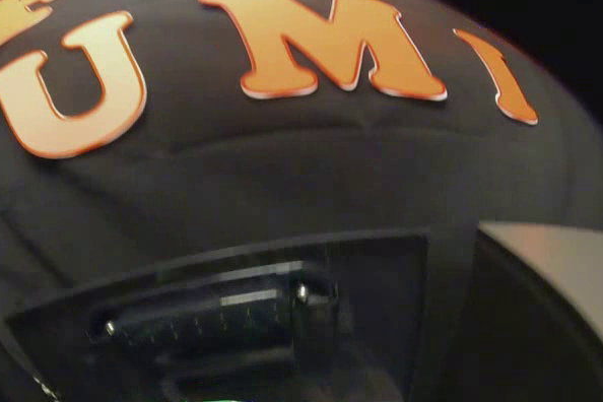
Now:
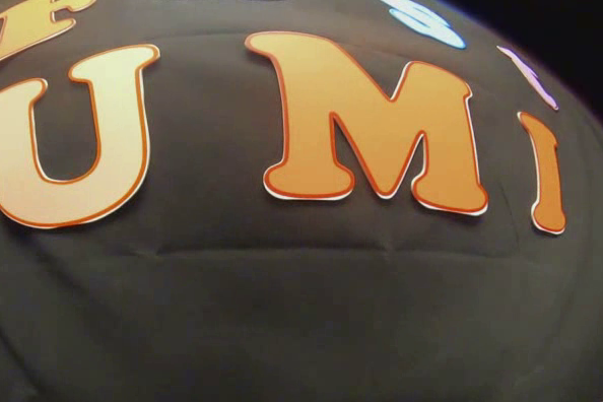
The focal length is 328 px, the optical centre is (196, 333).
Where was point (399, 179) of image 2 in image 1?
[356, 74]
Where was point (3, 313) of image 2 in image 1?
[45, 236]
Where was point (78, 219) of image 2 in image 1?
[99, 141]
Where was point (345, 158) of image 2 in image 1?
[304, 64]
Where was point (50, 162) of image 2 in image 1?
[64, 107]
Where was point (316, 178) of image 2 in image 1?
[284, 79]
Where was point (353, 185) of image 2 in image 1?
[317, 81]
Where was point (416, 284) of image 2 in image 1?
[400, 156]
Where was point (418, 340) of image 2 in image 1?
[418, 207]
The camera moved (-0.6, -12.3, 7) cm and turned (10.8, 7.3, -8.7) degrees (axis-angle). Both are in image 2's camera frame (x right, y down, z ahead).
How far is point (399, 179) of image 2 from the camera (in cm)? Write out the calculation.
Same point in image 1: (356, 74)
Lens distortion: too large to triangulate
Estimated depth ≈ 33.5 cm
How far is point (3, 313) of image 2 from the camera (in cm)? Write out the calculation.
Same point in image 1: (45, 236)
Lens distortion: too large to triangulate
Estimated depth ≈ 51.1 cm
